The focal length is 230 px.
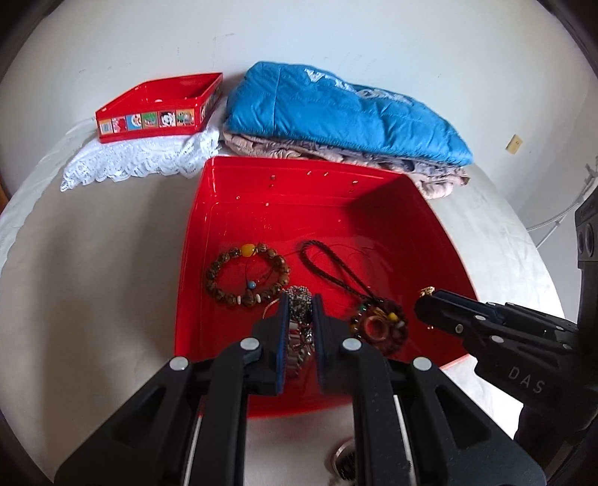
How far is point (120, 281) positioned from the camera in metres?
0.178

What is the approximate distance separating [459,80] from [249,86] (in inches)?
25.33

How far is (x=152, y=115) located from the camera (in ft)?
0.917

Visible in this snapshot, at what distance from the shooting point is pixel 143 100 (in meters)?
0.402

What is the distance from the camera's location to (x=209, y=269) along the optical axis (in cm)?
20.5

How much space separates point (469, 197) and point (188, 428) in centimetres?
61.0

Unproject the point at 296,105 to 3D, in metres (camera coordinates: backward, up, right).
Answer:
(-0.293, 0.207, -0.005)

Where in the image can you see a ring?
(379, 327)

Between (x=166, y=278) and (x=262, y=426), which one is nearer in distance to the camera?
(x=262, y=426)

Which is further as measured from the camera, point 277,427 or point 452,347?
point 452,347

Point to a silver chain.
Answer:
(299, 301)

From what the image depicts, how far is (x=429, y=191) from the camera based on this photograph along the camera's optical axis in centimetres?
35.0

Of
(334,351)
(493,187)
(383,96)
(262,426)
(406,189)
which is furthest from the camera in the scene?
(493,187)

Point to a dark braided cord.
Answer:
(329,264)

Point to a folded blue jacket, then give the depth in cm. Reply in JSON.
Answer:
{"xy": [336, 112], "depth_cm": 30.3}

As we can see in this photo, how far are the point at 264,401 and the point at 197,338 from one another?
7.2cm

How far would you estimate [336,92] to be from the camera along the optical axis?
315mm

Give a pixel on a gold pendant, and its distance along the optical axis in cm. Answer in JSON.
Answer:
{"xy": [426, 291], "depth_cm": 14.4}

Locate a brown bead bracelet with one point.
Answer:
[245,277]

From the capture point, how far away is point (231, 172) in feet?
0.763

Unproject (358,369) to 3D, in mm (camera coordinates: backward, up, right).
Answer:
(-66, -41, 19)

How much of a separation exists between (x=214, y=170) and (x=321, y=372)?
219 mm

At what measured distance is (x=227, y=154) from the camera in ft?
1.104
